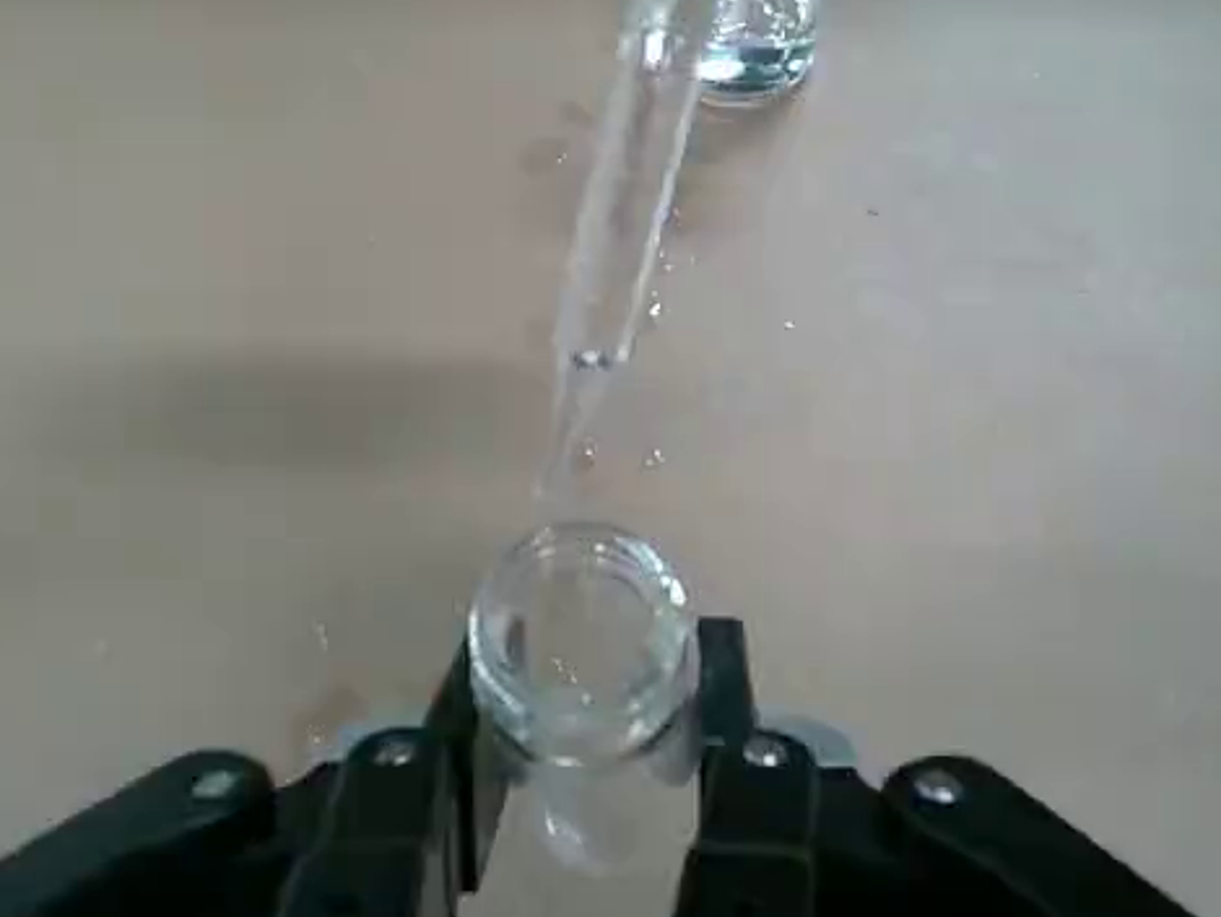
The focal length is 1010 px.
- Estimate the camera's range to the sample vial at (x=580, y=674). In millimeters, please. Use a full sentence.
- The z-distance from the camera to the sample vial at (x=580, y=674) is 132 mm.
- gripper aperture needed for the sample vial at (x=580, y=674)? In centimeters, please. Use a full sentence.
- Measured across, the sample vial at (x=580, y=674) comes to 2.8 cm.
